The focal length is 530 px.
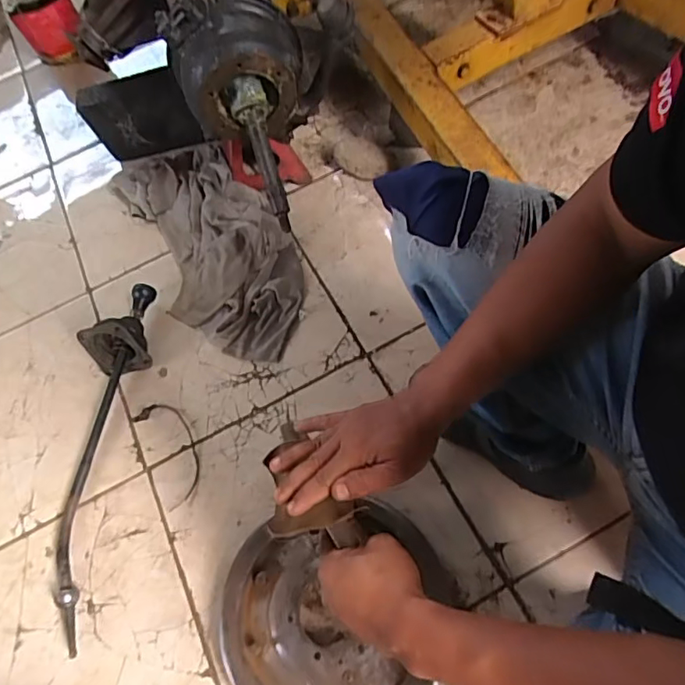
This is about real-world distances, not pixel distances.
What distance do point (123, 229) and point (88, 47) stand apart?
1.127 feet

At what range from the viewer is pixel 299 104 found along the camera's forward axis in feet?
2.674

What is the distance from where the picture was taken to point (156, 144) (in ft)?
3.705

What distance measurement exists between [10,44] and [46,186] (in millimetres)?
529

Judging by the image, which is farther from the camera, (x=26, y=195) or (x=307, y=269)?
(x=26, y=195)

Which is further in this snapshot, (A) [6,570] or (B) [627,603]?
(A) [6,570]

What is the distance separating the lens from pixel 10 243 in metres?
1.104

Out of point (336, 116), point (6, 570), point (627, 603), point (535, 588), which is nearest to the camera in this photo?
point (627, 603)

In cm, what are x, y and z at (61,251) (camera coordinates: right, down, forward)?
(-57.2, -18.5, 107.5)

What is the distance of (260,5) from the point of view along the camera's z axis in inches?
28.80

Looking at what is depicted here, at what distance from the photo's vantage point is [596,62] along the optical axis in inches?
38.98

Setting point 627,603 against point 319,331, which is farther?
point 319,331

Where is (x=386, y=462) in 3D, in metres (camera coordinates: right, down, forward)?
(0.037, 0.102, 0.450)

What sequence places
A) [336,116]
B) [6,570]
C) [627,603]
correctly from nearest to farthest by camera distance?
[627,603]
[6,570]
[336,116]

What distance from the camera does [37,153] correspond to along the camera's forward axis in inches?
47.57

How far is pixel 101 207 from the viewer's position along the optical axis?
1114 mm

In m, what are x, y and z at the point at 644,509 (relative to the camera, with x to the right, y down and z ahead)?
(0.255, 0.141, 0.446)

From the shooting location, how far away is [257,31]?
0.712 metres

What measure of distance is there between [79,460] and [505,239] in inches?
29.70

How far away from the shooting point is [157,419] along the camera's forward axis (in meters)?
0.887

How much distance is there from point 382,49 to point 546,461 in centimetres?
74.0

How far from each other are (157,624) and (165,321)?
500 mm

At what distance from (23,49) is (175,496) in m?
1.296
